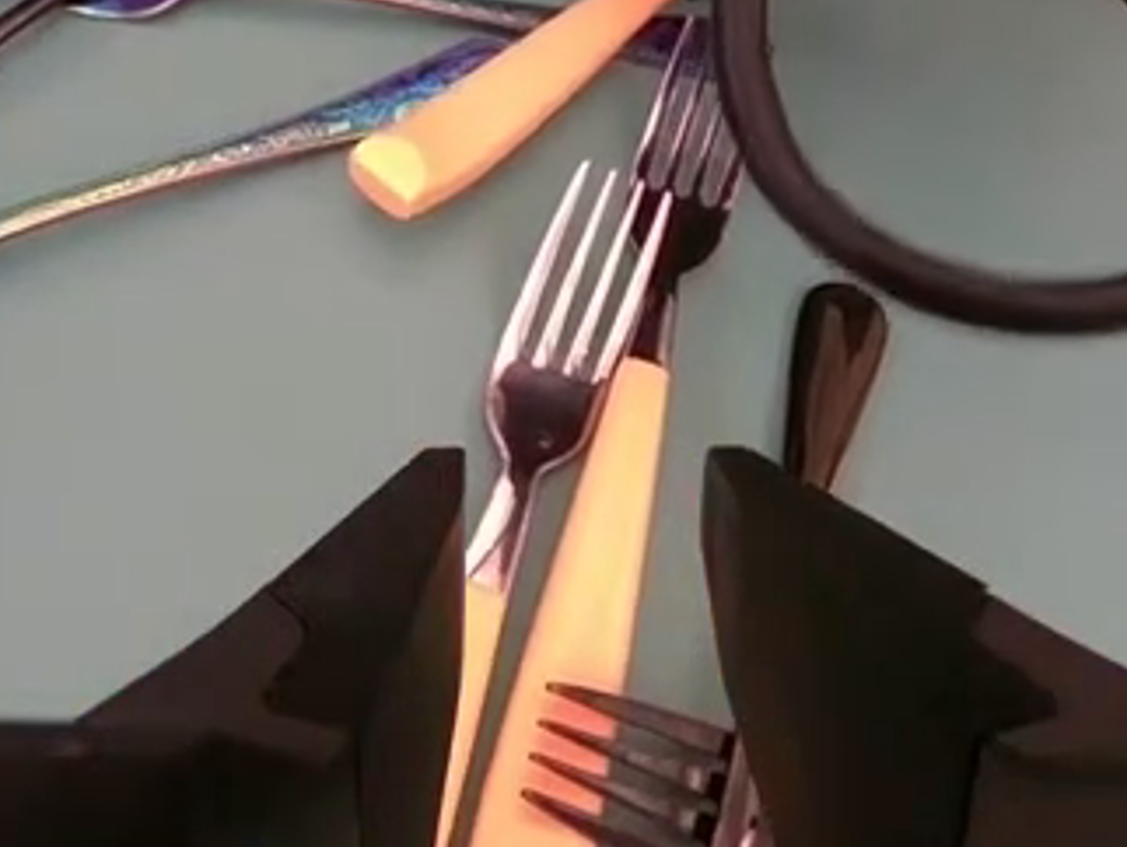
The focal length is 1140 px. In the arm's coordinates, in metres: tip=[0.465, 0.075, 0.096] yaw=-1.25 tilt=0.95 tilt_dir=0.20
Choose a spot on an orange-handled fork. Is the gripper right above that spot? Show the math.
Orange-handled fork: at (516, 85)
Spot straight below the gripper: (436, 729)
Offset right in the image ≈ 0.010 m
Offset up in the image ≈ 0.126 m
Image right, in the arm's axes = (cos(yaw), sin(yaw)) = (cos(-1.25), sin(-1.25)) = (0.315, -0.949)
Image up, in the arm's axes = (-sin(yaw), cos(yaw)) = (0.949, 0.315)
Move = offset right × image right + offset up × image up = 0.010 × (0.315, -0.949) + 0.126 × (0.949, 0.315) = (0.123, 0.030) m
New position = tip + move = (0.465, 0.075) + (0.123, 0.030) = (0.588, 0.105) m
Length of the move = √(0.123² + 0.030²) = 0.127 m
Lined up (within 0.02 m)? 0.127 ≥ 0.02, so no
